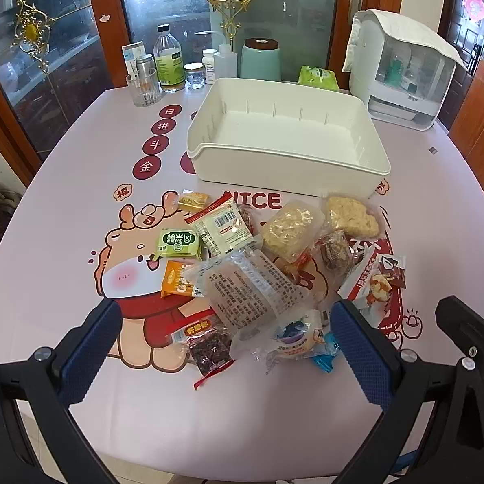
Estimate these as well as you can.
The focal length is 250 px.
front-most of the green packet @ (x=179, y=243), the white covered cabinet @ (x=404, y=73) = green packet
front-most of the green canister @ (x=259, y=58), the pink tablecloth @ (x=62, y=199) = pink tablecloth
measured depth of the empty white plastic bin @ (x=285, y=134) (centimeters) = 48
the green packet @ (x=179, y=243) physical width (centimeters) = 4
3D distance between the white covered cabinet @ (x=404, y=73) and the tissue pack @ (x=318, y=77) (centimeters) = 23
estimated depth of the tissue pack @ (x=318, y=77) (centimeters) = 51
